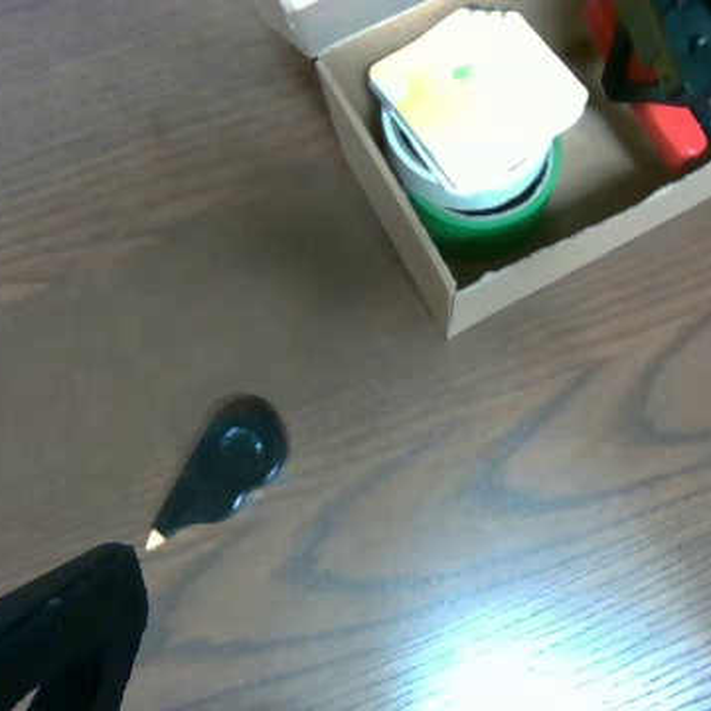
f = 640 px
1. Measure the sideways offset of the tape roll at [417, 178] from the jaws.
7mm left
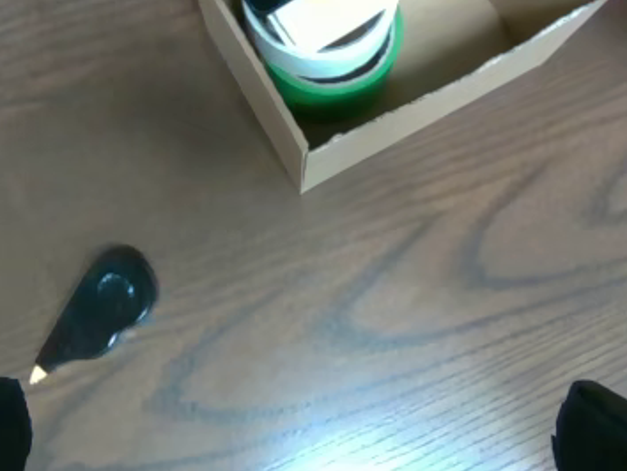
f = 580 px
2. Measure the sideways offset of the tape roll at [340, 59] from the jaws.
29mm right
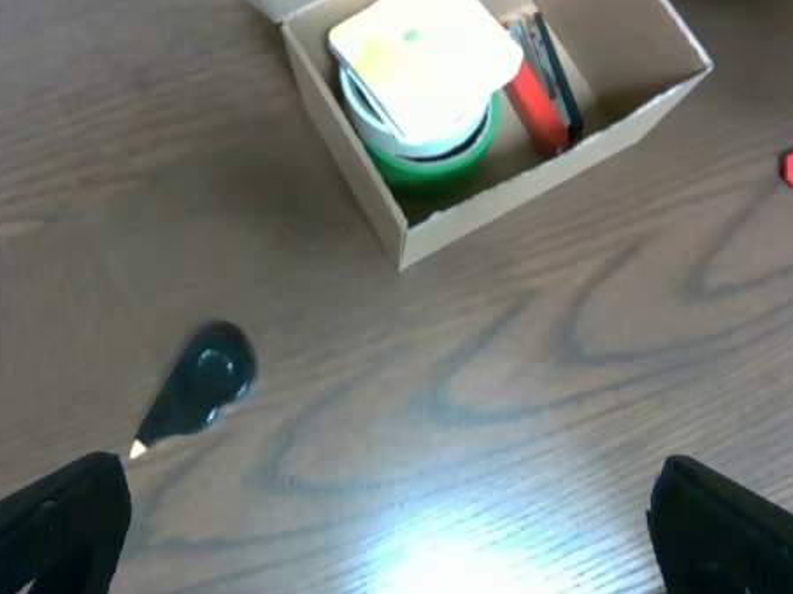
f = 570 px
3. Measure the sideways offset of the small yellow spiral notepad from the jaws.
24mm right
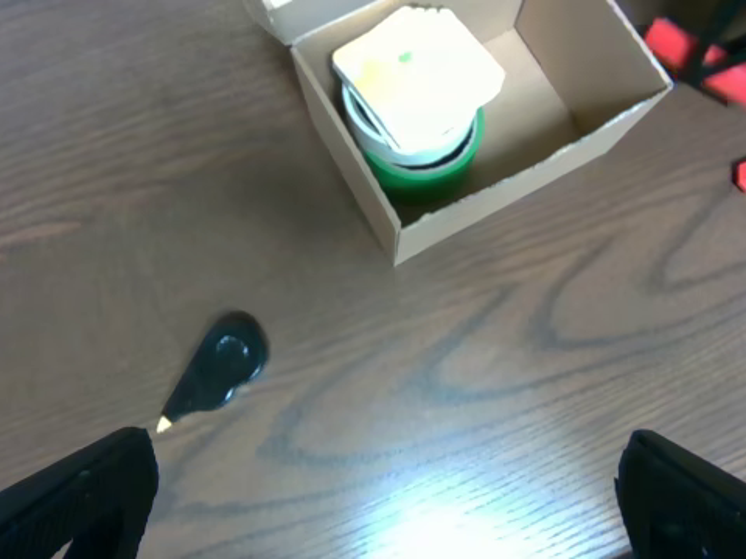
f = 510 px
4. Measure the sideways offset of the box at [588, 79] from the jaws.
149mm right
